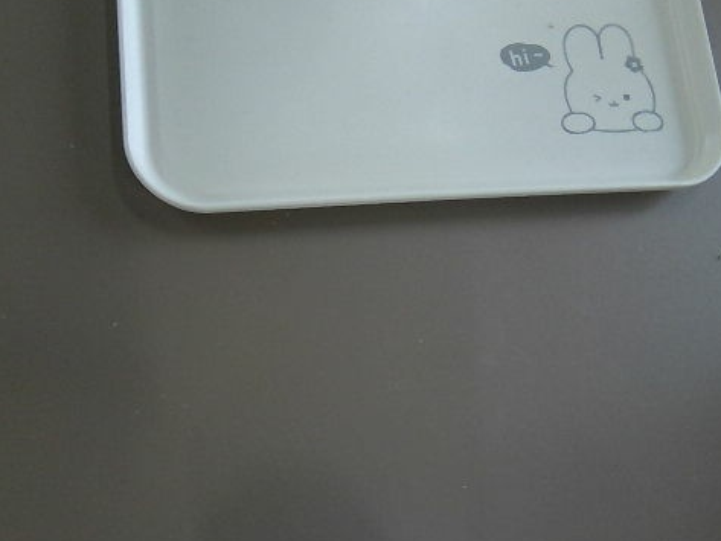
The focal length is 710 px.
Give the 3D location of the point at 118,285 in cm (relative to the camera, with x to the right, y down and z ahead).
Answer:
(-10.3, 0.7, 30.2)

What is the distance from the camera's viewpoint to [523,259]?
34.3 cm

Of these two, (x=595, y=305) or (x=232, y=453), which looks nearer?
(x=232, y=453)

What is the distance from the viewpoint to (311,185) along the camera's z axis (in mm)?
329

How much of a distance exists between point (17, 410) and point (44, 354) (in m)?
0.025

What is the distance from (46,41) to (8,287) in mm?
114

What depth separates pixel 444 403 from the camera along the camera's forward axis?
31.7 centimetres

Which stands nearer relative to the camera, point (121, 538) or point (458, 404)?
point (121, 538)

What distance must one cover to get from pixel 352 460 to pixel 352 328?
58 mm

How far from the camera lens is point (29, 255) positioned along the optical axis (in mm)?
298

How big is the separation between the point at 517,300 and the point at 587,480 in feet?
0.290

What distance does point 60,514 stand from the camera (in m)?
0.274

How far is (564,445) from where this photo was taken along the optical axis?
323mm

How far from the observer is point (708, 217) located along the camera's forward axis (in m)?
0.371

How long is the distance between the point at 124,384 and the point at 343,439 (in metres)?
0.095

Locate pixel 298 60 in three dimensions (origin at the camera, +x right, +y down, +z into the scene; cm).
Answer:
(-3.0, -10.0, 34.5)

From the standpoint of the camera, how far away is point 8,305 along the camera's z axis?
29.1 cm

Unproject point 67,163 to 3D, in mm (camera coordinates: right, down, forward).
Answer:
(-128, -46, 311)

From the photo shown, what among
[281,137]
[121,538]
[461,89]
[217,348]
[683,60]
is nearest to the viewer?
[121,538]

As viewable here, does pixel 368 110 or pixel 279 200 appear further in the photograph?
pixel 368 110

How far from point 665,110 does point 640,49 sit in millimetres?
36

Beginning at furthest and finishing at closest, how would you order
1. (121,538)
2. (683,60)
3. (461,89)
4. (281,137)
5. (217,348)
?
(683,60) → (461,89) → (281,137) → (217,348) → (121,538)

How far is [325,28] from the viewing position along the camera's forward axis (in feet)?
1.158
